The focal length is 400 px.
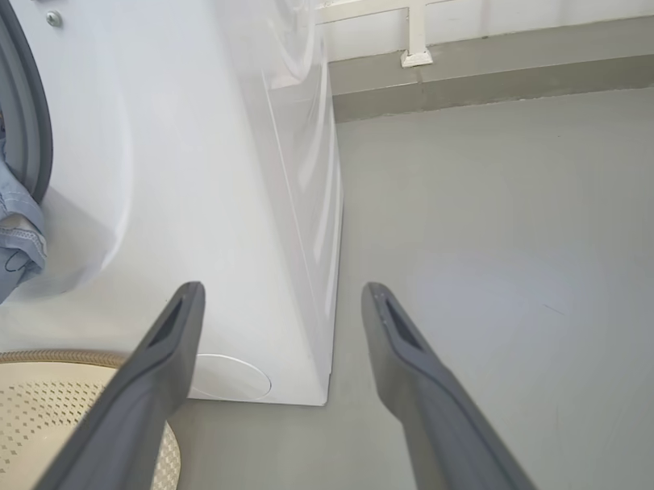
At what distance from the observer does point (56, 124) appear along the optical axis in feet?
0.747

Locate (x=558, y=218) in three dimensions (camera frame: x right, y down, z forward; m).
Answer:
(0.324, -0.038, 0.596)

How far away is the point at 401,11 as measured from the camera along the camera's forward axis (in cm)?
84.9

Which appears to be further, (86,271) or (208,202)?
(86,271)

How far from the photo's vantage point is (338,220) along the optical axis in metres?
0.582

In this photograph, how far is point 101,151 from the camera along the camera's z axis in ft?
0.776

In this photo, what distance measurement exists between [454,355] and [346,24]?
0.742 metres

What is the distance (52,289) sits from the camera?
1.044ft

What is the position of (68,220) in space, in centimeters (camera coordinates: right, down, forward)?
(-20.1, -1.9, 28.2)

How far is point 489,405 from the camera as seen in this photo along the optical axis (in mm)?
405

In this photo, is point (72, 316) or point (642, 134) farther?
point (642, 134)

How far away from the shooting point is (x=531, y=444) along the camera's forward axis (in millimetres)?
374

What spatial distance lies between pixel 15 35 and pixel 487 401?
477mm

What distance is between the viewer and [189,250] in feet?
0.880

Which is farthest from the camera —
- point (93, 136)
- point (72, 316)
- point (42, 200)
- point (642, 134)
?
point (642, 134)

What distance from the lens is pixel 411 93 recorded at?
847 millimetres

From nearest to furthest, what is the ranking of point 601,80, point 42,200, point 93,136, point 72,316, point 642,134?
point 93,136
point 42,200
point 72,316
point 642,134
point 601,80

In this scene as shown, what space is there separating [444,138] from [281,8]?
601 millimetres

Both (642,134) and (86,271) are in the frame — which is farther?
(642,134)

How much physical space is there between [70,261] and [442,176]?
1.975 ft

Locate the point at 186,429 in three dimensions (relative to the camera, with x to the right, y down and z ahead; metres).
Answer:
(-0.151, 0.203, 0.419)

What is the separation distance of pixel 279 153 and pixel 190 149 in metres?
0.065

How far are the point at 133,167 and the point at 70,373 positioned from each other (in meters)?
0.277
